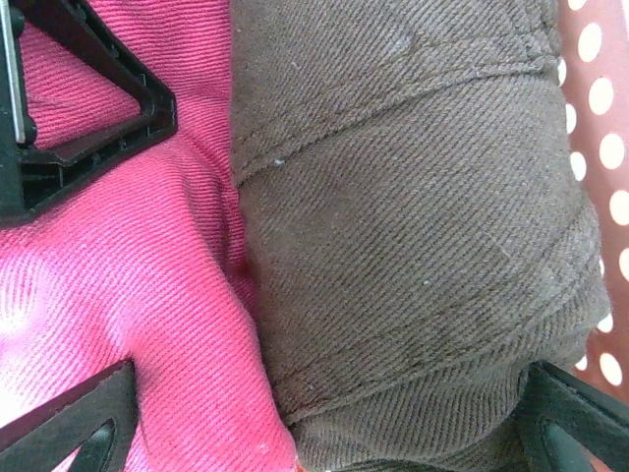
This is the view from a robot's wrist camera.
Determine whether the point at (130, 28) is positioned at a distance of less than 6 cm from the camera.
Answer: No.
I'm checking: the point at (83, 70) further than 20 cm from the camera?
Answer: No.
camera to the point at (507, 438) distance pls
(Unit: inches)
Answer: 3.7 in.
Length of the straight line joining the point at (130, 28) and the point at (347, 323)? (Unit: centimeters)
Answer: 11.5 cm.
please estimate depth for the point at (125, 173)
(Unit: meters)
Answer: 0.114 m.
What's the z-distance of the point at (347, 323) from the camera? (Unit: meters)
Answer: 0.088 m.
